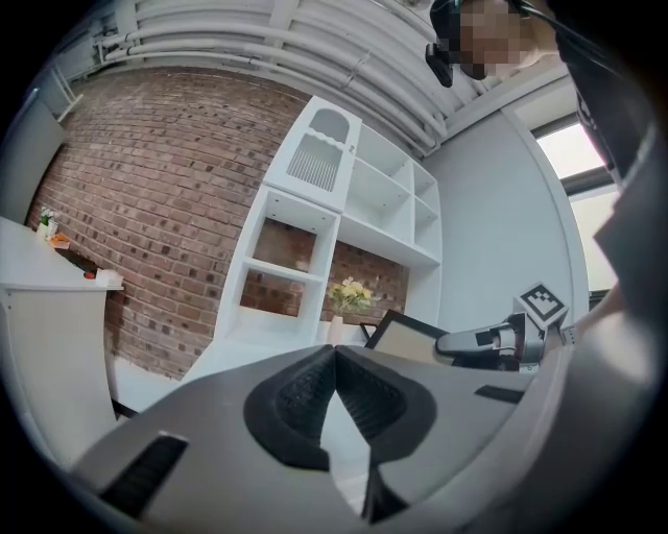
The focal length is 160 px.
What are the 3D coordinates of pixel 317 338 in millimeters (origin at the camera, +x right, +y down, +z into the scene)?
(-66, 330, 674)

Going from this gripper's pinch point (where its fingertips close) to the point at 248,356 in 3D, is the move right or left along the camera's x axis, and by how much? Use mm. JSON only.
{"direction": "left", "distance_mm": 221}

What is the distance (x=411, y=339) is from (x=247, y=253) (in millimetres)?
506

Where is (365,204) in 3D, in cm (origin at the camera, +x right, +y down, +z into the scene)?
(20.6, -37.7, 92.0)

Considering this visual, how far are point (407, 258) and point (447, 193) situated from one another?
97.8 cm

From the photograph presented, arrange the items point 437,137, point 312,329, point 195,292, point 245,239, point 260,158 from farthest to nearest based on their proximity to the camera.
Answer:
point 437,137, point 260,158, point 195,292, point 312,329, point 245,239

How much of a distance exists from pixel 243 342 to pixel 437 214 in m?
1.21

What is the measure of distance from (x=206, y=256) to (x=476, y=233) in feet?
5.65

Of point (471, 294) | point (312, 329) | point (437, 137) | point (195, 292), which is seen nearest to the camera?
point (312, 329)

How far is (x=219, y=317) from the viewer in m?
0.37

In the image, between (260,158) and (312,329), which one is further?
(260,158)

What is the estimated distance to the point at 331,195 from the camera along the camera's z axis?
21.14 inches

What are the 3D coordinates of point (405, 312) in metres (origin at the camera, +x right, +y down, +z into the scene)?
(0.482, 0.307, 0.958)

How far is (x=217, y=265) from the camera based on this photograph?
2.042 ft

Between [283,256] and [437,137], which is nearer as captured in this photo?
[283,256]

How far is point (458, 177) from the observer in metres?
1.11

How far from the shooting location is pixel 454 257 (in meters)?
1.07

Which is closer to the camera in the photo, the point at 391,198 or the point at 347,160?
the point at 347,160

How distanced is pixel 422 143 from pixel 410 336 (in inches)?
71.30

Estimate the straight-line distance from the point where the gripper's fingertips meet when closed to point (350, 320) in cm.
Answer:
82.1

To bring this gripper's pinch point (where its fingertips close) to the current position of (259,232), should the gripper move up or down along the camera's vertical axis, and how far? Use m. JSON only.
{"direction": "up", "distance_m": 0.197}

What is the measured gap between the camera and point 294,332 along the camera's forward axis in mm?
641

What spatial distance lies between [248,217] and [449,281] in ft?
4.46

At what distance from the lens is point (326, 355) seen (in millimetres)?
97

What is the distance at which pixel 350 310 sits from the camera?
888 mm

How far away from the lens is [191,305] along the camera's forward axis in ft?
1.81

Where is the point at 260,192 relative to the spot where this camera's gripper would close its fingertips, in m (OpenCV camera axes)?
(-0.237, -0.289, 0.339)
